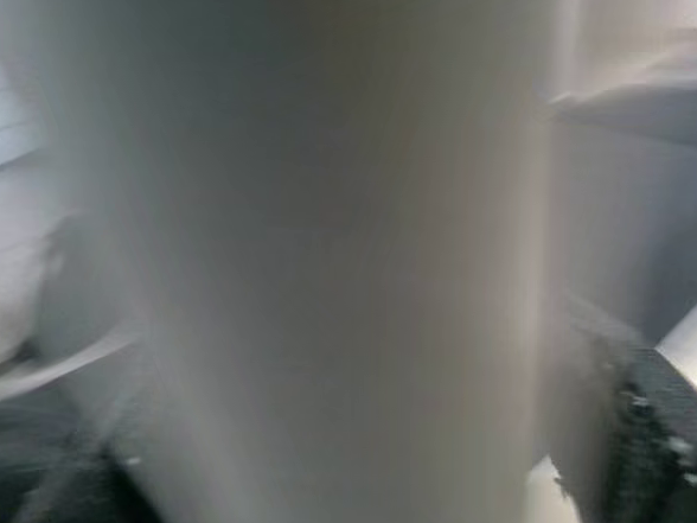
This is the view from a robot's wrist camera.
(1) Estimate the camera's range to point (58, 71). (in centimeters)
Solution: Seen from the camera, point (58, 71) lies at a depth of 10.8cm.
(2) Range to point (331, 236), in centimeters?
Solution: Relative to the camera, point (331, 236) sits at a depth of 7.5cm.
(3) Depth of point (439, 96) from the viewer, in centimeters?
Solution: Point (439, 96) has a depth from the camera of 9.2cm.
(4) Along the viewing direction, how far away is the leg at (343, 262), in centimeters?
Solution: From where the picture was taken, the leg at (343, 262) is about 7.6cm away.
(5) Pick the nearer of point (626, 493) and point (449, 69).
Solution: Of point (626, 493) and point (449, 69), the shallower in depth is point (626, 493).
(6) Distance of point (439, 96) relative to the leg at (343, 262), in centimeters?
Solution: The direct distance between the leg at (343, 262) and point (439, 96) works out to 4.0cm.
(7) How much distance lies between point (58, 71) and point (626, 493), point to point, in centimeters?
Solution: The vector from point (58, 71) to point (626, 493) has a length of 13.3cm.
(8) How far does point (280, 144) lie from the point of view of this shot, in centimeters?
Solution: Seen from the camera, point (280, 144) lies at a depth of 8.2cm.
